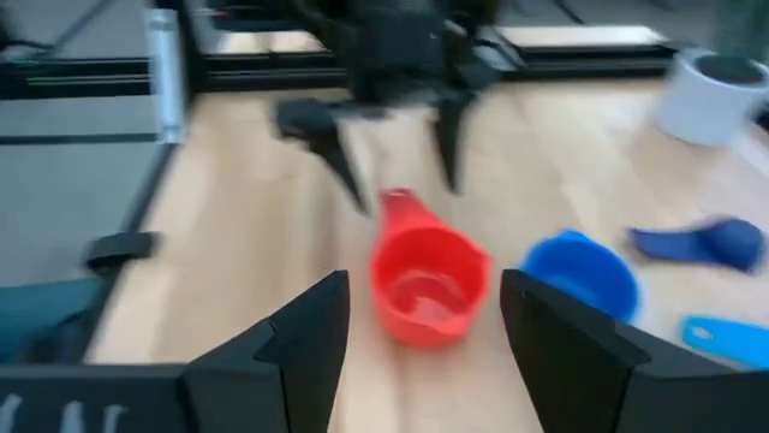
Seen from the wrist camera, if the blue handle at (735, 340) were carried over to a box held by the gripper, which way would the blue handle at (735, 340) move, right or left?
left
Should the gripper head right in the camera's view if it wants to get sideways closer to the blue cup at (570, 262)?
yes
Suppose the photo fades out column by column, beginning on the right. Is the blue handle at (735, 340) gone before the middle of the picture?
yes
